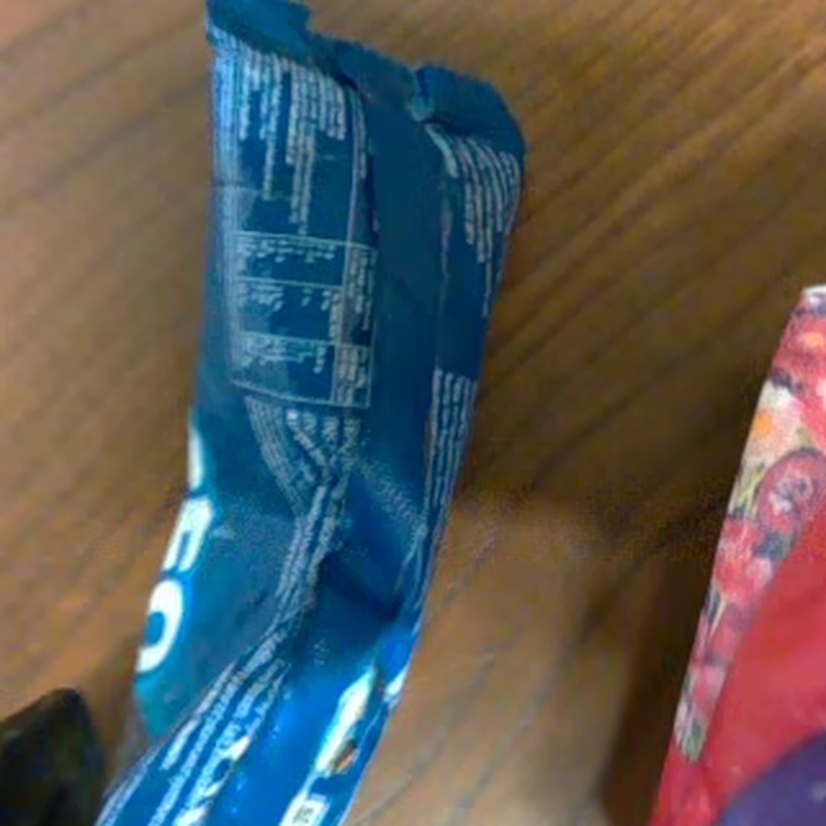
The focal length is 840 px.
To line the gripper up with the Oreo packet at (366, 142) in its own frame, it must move 6.0 centimetres up.
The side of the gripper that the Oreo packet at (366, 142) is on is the left.
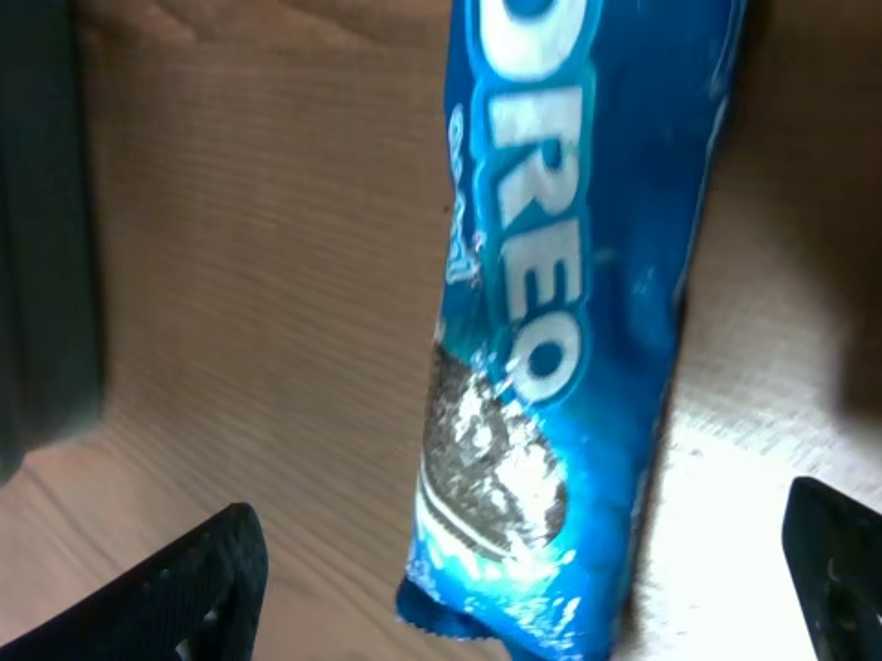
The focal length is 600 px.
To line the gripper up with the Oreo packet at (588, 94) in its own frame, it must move 6.6 centimetres up.
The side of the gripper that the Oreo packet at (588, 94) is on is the right.
